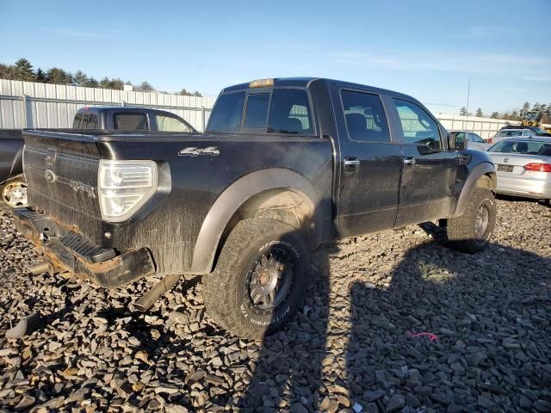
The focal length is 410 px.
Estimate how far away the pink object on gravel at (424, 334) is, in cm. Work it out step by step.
Opposite edges: (407, 332), (438, 338)
True size: about 25.7 cm
Size in the image = sqrt((438 - 407)^2 + (338 - 332)^2) = 32 px
Distance = focal length * true size / size in the image = 410 * 25.7 / 32 = 329.3 cm
